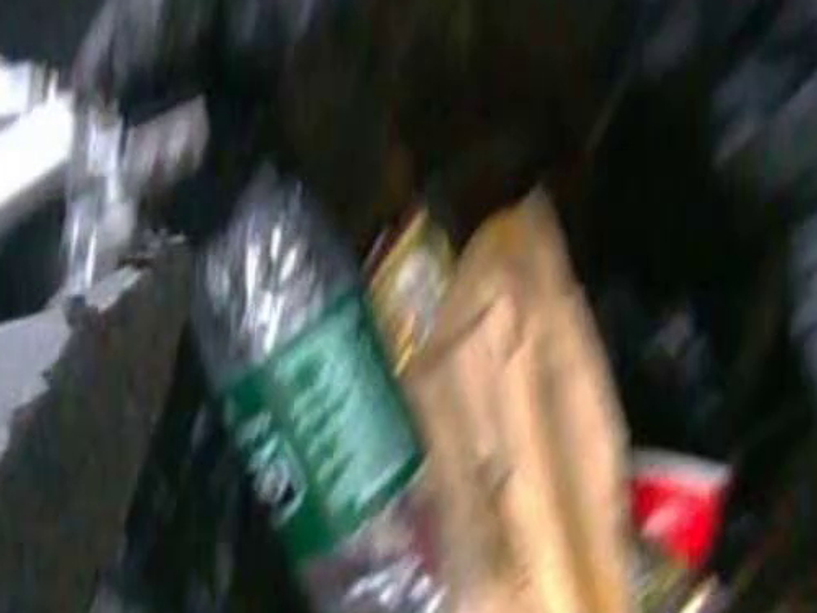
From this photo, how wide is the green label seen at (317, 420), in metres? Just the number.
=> 0.058
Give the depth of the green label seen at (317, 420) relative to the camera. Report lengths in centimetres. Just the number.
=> 28.1
